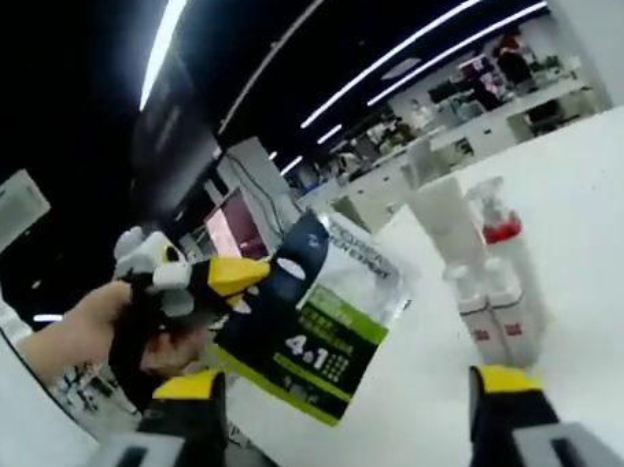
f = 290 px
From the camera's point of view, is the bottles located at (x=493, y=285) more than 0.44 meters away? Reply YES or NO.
NO
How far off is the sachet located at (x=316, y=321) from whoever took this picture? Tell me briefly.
The z-distance from the camera to the sachet located at (x=316, y=321) is 0.20 meters.
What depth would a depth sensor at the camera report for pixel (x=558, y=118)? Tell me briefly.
From the viewpoint of this photo, pixel (x=558, y=118) is 1.99 meters away.
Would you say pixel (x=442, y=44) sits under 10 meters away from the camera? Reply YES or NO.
YES
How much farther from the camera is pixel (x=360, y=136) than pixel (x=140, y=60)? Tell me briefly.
Relative to pixel (x=140, y=60), pixel (x=360, y=136) is further back by 3.42 meters.
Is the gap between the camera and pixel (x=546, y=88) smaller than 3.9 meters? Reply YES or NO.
YES
